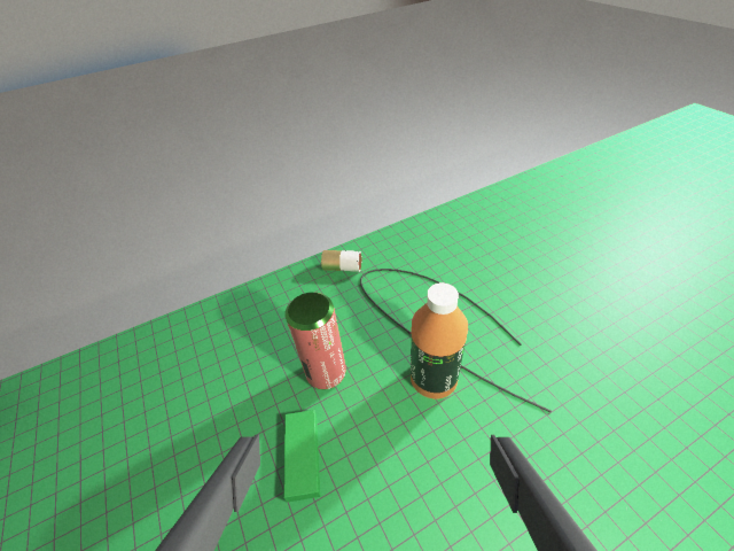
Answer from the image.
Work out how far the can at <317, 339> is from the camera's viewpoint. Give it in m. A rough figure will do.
The can at <317, 339> sits 0.42m from the camera.
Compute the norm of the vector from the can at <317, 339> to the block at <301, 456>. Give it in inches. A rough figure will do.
Going straight from the can at <317, 339> to the block at <301, 456> covers 5in.
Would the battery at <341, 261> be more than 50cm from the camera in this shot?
Yes
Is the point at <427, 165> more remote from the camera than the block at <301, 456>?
Yes
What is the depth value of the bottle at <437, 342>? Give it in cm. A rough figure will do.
Relative to the camera, the bottle at <437, 342> sits at a depth of 40cm.
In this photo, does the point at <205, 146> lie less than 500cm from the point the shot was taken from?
Yes
